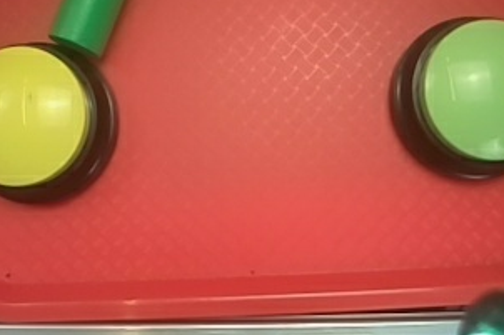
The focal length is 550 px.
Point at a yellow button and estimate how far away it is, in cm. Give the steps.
Position in the image: (22, 107)
Opposite edges: (21, 47), (21, 185)
Size in pixels = 185 − 47 = 138 px
Actual size ≈ 7.1 cm
Depth = focal length × actual size ÷ size in pixels = 550 × 7.1 ÷ 138 = 28.3 cm
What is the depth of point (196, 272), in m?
0.311
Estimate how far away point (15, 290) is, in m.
0.306
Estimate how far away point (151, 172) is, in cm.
31.2
